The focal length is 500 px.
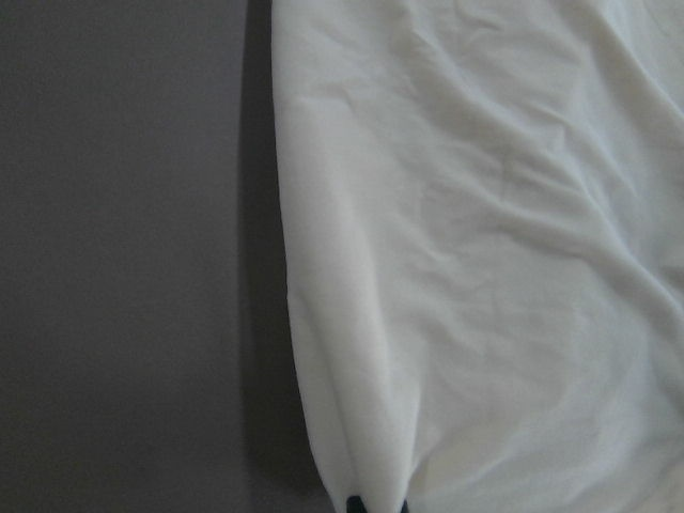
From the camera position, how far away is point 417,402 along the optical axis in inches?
7.58

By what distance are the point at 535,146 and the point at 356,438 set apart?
5.24 inches

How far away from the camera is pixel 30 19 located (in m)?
0.154

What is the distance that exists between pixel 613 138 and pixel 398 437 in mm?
169

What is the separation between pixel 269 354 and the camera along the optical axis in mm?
167

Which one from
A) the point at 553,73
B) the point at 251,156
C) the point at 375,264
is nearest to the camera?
the point at 251,156

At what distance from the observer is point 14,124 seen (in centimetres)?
14.9

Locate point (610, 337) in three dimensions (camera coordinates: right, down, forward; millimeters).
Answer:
(131, 38, 242)

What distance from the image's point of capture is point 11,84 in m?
0.149

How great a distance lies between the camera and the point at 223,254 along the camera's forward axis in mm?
166

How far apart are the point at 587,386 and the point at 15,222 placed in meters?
0.237

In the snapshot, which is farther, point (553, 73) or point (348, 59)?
point (553, 73)

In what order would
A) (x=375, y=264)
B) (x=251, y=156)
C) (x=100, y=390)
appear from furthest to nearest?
(x=375, y=264), (x=251, y=156), (x=100, y=390)

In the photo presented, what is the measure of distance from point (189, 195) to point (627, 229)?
0.629ft

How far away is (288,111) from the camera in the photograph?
0.173 meters

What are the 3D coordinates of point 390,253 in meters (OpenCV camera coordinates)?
(0.018, -0.002, 0.182)

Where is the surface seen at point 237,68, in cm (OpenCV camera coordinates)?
(-3.7, -6.8, 17.7)

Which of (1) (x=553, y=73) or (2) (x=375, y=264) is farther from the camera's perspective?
(1) (x=553, y=73)

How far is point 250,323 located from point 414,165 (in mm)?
84

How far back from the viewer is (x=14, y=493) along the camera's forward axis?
135mm

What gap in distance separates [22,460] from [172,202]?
85mm

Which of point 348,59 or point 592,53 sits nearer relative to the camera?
point 348,59

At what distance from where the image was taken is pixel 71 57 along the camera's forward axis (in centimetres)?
15.7
